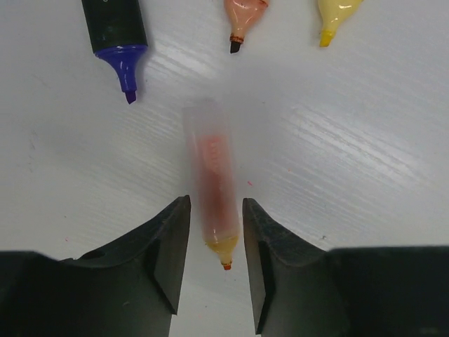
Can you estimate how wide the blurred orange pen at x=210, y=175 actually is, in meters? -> 0.022 meters
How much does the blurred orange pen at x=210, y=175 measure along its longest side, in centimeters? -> 10.6 centimeters
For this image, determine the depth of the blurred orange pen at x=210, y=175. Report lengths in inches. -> 6.5 inches
